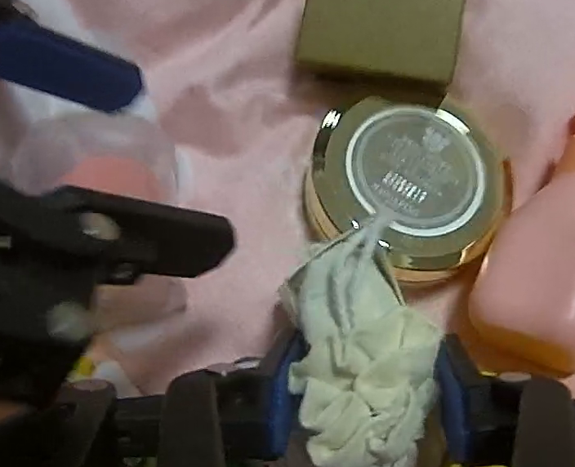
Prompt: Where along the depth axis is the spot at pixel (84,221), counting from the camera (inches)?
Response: Somewhere near 4.3 inches.

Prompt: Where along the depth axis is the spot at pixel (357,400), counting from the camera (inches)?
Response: Somewhere near 4.5 inches.

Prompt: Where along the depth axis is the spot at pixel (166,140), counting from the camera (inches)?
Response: Somewhere near 9.1 inches.

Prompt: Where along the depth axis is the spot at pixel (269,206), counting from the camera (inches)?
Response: Somewhere near 8.7 inches.

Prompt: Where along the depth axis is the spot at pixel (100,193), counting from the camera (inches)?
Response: Somewhere near 4.7 inches.

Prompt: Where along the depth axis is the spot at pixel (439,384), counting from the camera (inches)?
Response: Somewhere near 4.5 inches.

